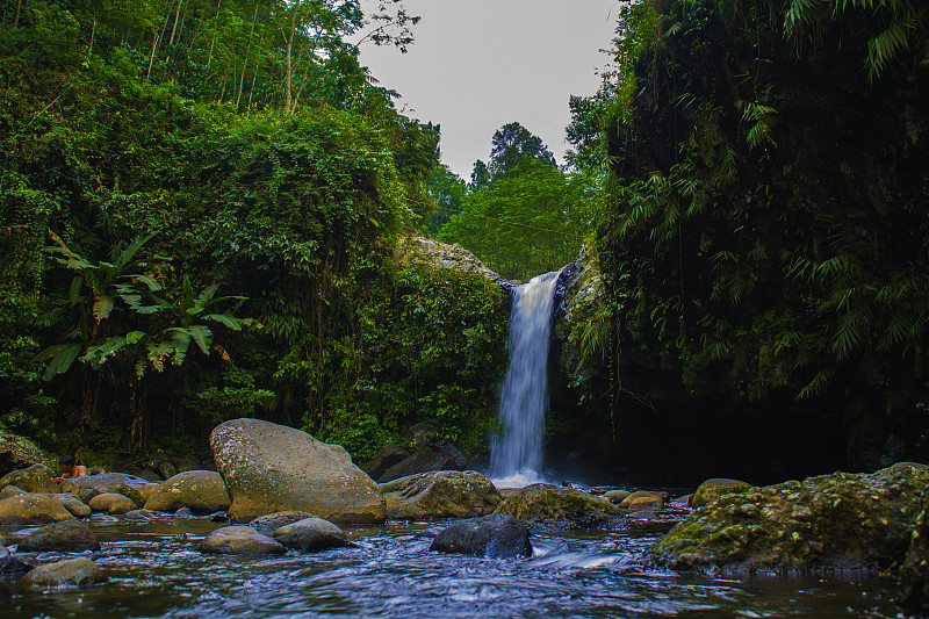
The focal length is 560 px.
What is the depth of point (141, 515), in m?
6.332
